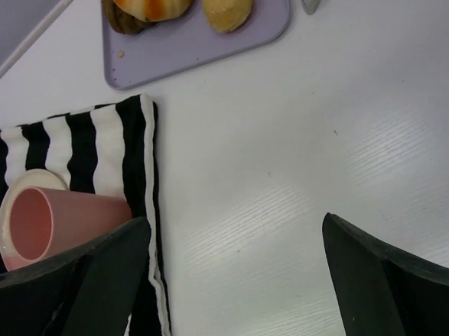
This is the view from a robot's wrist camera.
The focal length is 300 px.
fingertip-to-tray located at (180, 49) lateral offset:
87 mm left
forward reach from the gripper tips to the tray located at (180, 49):
342 mm
